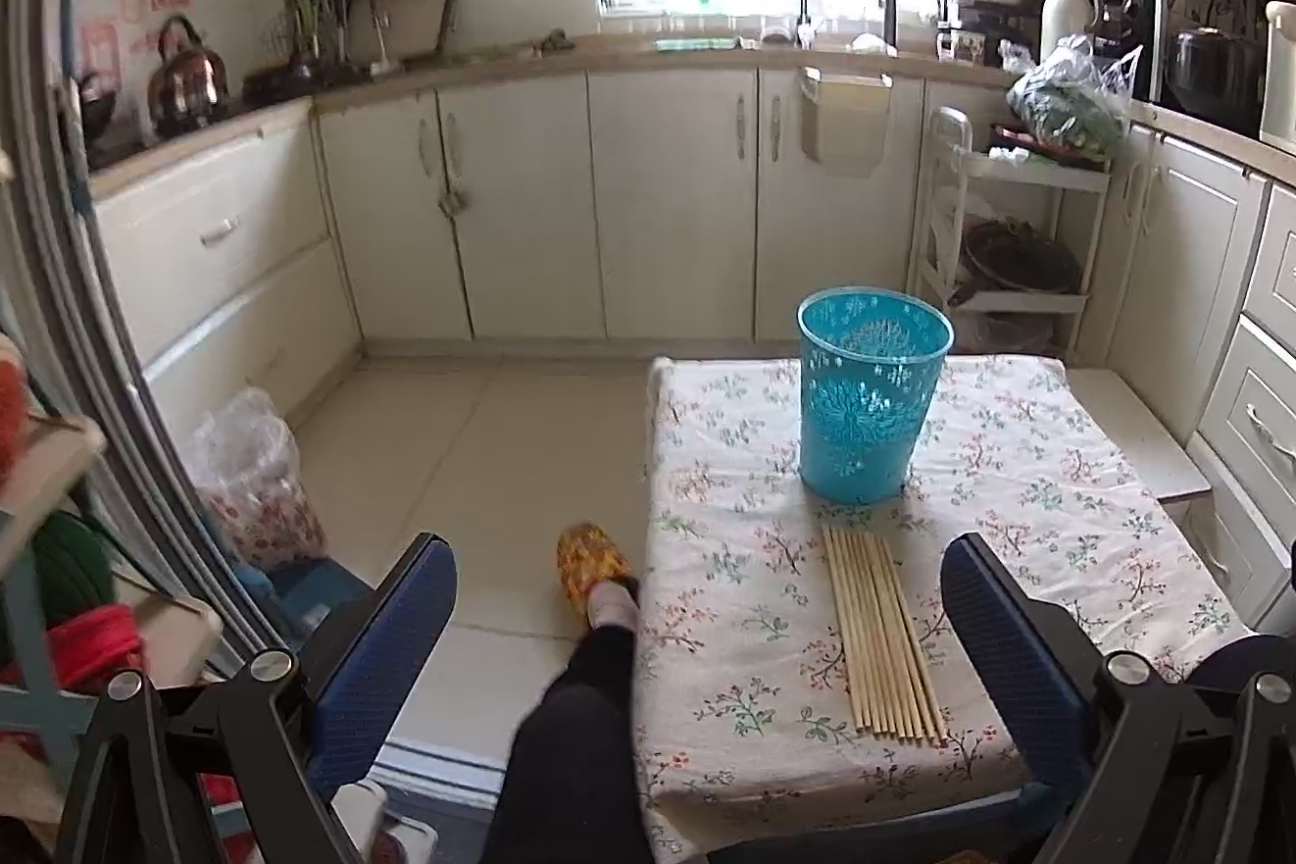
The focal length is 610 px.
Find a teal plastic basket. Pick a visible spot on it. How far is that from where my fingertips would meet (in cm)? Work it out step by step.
Where the fingertips would meet: at (692, 527), depth ~ 13.1 cm
Teal plastic basket: at (854, 429), depth ~ 47.6 cm
Ahead = object depth - fingertip depth = 47.6 - 13.1 = 34.5 cm
Right of the fingertips ~ 13.1 cm
Down from the fingertips ~ 1.3 cm
Straight-line distance = sqrt(ahead**2 + right**2 + down**2) = sqrt(34.5**2 + 13.1**2 + 1.3**2) = 36.9 cm
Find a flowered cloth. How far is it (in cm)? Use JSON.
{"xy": [745, 738], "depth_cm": 33.0}
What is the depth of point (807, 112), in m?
1.16
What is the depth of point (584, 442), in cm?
130.3
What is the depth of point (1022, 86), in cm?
100.2
